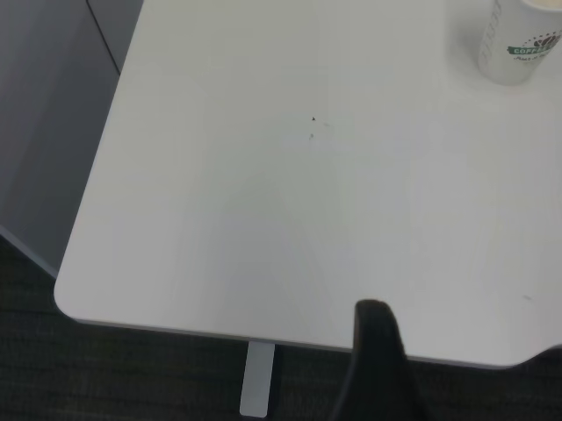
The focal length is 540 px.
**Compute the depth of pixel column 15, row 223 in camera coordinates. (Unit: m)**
0.843

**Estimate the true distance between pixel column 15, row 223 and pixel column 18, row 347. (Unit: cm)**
66.3

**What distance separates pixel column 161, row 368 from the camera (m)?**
1.326

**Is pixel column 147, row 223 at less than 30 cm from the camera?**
No.

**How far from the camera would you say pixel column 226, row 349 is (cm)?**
133.7

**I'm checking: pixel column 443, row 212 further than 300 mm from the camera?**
Yes.

